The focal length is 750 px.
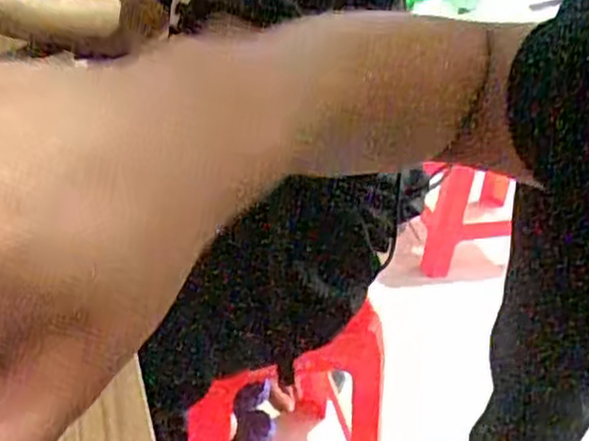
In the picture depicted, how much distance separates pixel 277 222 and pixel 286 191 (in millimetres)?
60

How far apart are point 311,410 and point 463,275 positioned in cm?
62.4

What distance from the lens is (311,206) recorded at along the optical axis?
2.858ft

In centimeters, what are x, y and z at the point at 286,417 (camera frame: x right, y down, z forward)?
(-1.7, 35.0, 132.2)

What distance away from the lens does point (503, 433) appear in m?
1.12

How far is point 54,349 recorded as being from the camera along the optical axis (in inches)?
6.16

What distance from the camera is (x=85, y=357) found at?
16.1cm

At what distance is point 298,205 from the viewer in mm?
867

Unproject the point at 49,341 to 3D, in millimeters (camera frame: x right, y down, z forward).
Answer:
(-53, 26, 156)

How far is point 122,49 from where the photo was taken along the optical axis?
3.094 feet

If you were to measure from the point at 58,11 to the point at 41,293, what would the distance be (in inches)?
32.36

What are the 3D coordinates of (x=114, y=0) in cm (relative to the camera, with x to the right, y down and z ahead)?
(-22.2, -27.0, 91.0)

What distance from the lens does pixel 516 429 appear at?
111.7cm

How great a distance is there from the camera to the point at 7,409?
15.0cm

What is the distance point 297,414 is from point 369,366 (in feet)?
1.12

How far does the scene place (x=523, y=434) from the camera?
43.96 inches
